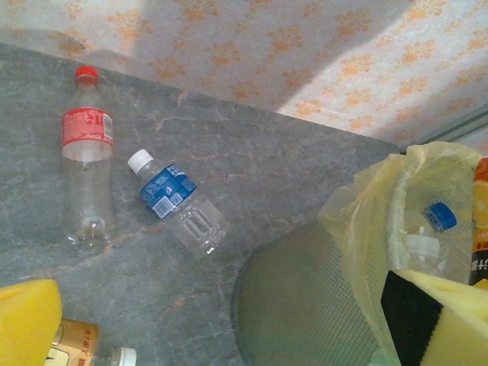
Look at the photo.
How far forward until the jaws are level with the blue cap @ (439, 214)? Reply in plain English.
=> Along the gripper's pointing direction, the blue cap @ (439, 214) lies ahead of the fingertips by 9.4 inches.
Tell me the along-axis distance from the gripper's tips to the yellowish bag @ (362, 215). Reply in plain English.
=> The forward distance from the fingertips along the approach axis to the yellowish bag @ (362, 215) is 5.9 inches.
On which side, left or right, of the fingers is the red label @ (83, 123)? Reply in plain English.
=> The red label @ (83, 123) is positioned to the gripper's left.
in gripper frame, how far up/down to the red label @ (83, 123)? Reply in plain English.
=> For the arm to point straight at the red label @ (83, 123), its up/down shift in the gripper's frame is 2.2 inches down.
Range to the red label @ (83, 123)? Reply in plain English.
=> From where the picture was taken, the red label @ (83, 123) is about 15.7 inches away.
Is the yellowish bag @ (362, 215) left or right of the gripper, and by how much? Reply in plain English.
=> The horizontal offset in the image from the tool tip to the yellowish bag @ (362, 215) is 4.4 inches to the right.
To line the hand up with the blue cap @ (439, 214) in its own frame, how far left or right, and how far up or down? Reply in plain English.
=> Aligning the claw with the blue cap @ (439, 214) in the gripper's own frame takes 9.6 inches to the right and 5.3 inches down.
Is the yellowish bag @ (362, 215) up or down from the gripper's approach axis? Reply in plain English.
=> In the gripper frame, the vertical direction toward the yellowish bag @ (362, 215) is down.
